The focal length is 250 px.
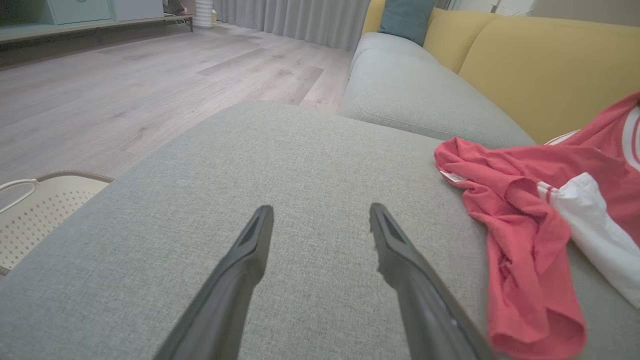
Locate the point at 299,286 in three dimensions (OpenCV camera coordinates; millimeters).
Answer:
(-16, 73, 186)

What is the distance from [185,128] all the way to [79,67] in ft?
3.188

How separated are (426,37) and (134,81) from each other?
7.838ft

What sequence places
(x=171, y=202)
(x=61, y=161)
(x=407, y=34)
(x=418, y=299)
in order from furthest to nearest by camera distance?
(x=407, y=34)
(x=61, y=161)
(x=171, y=202)
(x=418, y=299)

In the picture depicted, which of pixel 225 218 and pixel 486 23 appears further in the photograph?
pixel 486 23

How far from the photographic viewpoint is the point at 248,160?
0.293 metres

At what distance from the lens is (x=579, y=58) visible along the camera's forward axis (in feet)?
2.093

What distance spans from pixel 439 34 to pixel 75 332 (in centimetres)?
247.9

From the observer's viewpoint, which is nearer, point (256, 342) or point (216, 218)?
point (256, 342)

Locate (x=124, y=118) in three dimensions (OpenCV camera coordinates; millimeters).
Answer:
(-821, -304, 995)

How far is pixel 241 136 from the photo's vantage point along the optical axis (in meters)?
0.338

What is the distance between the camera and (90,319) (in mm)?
153

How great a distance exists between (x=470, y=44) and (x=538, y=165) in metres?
1.518

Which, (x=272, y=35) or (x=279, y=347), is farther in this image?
(x=272, y=35)

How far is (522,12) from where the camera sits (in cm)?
143.4

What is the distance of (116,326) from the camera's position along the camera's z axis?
0.152 metres

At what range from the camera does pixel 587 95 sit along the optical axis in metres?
0.589

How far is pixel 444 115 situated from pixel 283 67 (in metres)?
1.774

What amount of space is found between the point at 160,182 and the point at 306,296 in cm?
19.2

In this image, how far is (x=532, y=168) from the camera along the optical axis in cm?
26.8

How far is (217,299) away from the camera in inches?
2.48

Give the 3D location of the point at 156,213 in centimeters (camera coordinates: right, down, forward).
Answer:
(-14.8, 2.1, 21.7)

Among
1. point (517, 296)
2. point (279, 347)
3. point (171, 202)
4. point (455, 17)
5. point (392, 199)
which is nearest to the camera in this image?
point (279, 347)
